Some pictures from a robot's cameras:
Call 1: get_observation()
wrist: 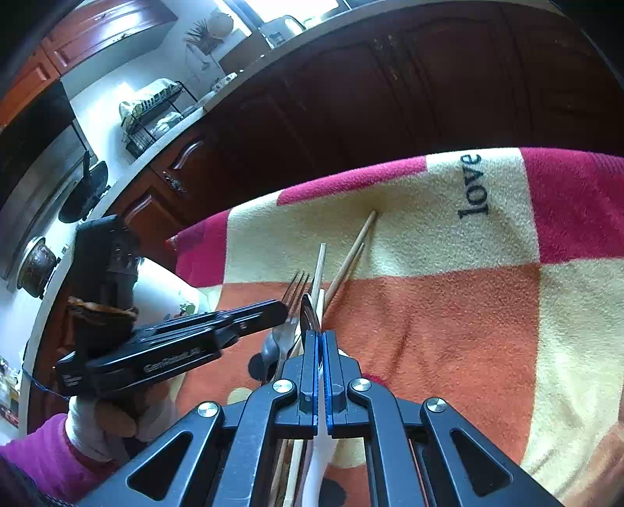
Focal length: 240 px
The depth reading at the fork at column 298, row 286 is 23.1 cm.
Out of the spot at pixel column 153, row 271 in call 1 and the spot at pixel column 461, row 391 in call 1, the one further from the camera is the spot at pixel column 153, row 271 in call 1.
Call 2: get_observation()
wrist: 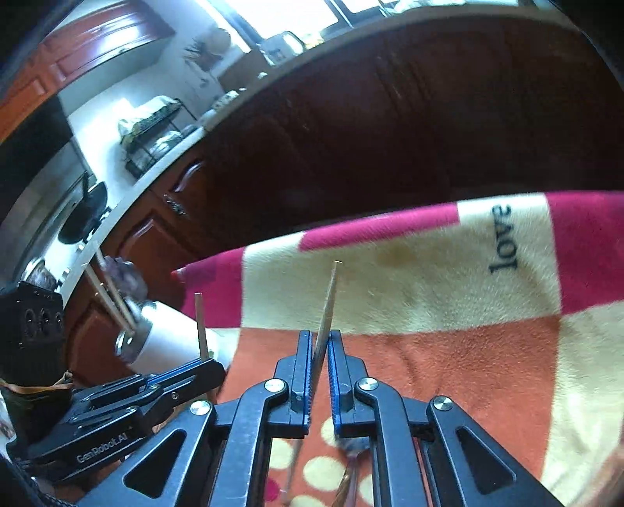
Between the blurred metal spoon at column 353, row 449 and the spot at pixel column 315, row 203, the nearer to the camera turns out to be the blurred metal spoon at column 353, row 449.
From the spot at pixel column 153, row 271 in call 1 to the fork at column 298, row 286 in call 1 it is 17.8 cm.
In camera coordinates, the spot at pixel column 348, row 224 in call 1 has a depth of 21.0 cm.
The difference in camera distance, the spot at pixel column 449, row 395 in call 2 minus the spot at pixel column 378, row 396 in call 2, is 6.8 cm.
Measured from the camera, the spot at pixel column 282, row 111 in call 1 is 76.7 cm away.
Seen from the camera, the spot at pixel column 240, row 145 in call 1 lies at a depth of 96.8 cm.
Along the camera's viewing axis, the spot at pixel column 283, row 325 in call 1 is 19.6 cm out.
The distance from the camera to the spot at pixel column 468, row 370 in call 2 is 14.0 cm.
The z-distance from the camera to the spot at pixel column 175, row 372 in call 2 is 12.6 cm.
